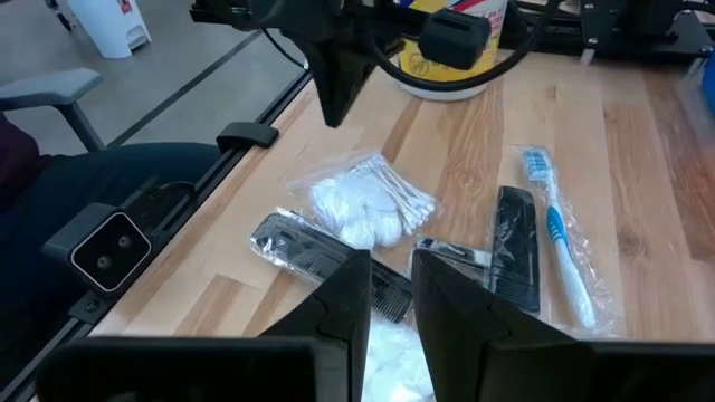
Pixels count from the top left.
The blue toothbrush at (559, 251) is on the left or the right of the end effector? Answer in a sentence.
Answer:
Relative to the gripper, the blue toothbrush at (559, 251) is on the right.
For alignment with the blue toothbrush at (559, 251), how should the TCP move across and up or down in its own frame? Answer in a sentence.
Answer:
To line the gripper up with the blue toothbrush at (559, 251) in its own frame, it should move 125 millimetres right and 61 millimetres down.
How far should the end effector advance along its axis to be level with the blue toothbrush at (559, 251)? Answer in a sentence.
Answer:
Along the gripper's pointing direction, the blue toothbrush at (559, 251) lies ahead of the fingertips by 121 millimetres.
